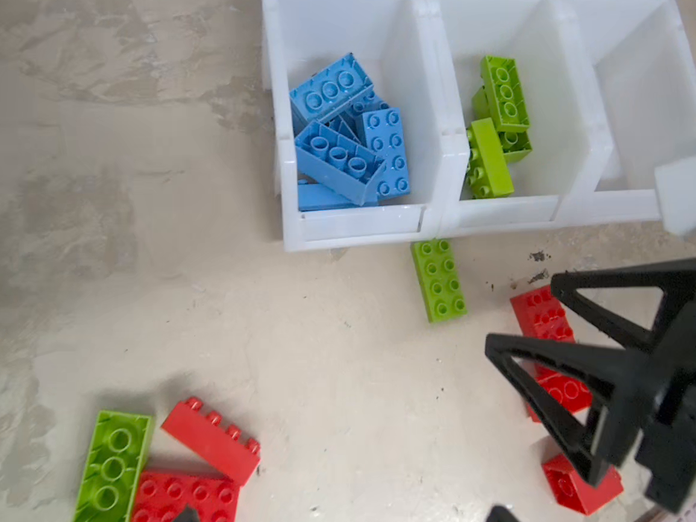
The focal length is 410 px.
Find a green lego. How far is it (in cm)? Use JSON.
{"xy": [487, 175], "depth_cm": 33.5}
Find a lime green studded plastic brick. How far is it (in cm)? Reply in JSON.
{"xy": [118, 451], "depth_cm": 25.6}
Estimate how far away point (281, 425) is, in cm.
29.8
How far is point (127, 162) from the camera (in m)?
0.31
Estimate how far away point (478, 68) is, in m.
0.39
